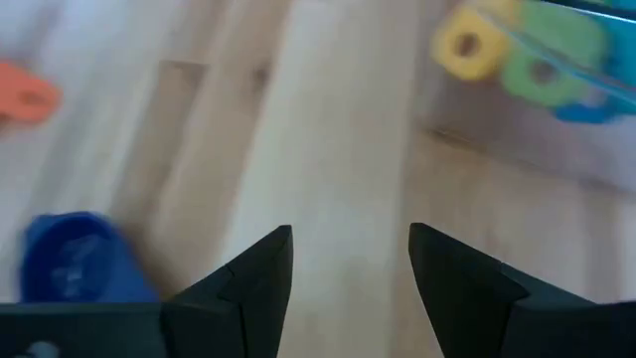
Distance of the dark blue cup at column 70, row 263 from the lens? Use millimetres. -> 166 millimetres
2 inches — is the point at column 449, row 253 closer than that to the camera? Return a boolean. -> False
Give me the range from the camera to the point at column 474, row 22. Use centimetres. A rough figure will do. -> 13 centimetres
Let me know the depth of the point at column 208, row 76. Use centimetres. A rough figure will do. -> 21 centimetres
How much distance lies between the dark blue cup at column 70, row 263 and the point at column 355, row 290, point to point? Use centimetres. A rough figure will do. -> 15 centimetres
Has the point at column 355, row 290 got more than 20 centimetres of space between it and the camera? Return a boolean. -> False
